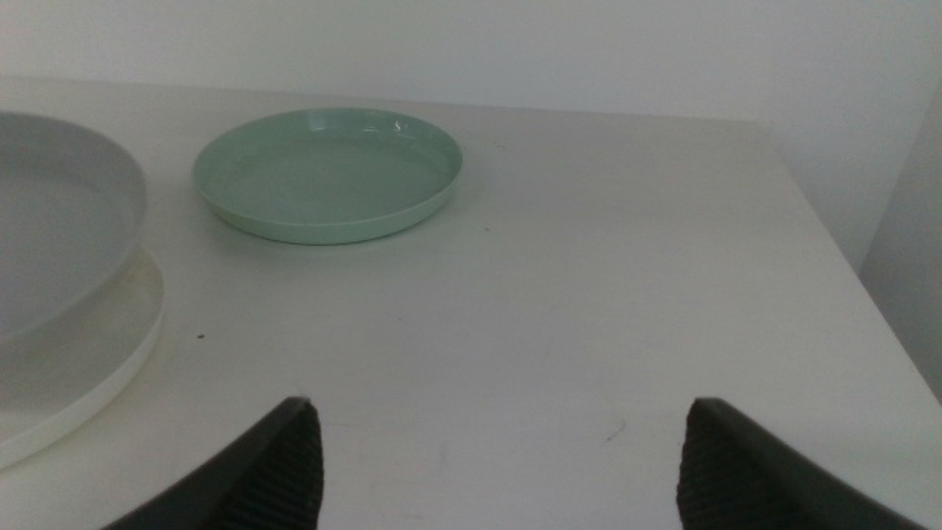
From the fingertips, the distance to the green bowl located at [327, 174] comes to 15.6 in.
